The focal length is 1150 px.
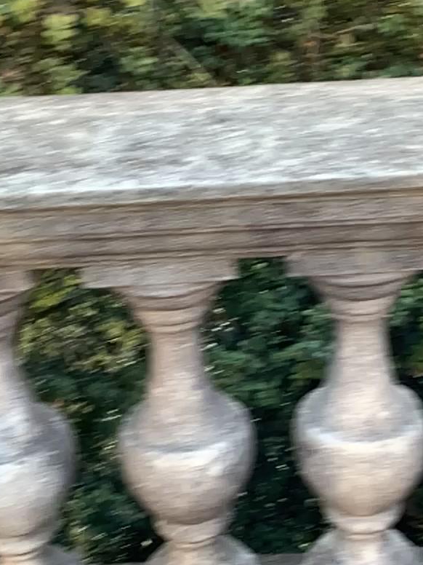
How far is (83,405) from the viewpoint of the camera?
2.63 metres

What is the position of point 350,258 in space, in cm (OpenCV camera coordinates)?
(18, -3, 151)

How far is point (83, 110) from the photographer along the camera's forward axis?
149cm

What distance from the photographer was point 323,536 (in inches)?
74.5

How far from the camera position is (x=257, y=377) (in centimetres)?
261

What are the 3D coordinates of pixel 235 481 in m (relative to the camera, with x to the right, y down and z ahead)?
(0.04, 0.30, 1.75)

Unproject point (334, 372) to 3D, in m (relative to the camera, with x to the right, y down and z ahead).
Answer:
(0.18, 0.13, 1.71)

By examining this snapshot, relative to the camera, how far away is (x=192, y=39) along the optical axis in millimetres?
2489

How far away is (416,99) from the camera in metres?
1.47

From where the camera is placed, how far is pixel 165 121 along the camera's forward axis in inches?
57.1

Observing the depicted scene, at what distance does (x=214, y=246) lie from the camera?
1475mm

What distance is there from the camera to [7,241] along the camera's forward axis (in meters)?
1.44
